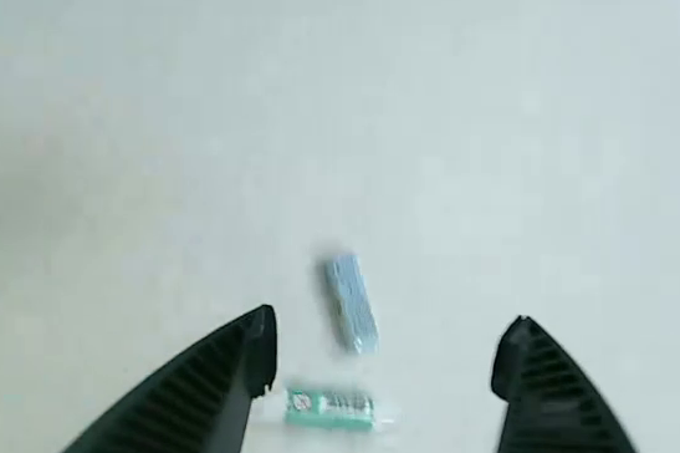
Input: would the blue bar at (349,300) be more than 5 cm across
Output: no
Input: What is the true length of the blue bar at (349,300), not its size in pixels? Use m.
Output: I make the blue bar at (349,300) about 0.060 m.
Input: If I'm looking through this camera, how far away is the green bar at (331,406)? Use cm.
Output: Roughly 32.7 cm.
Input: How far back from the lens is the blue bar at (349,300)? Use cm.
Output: About 34.2 cm from the camera.
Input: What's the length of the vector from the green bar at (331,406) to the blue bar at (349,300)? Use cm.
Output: Looks like 6.3 cm.
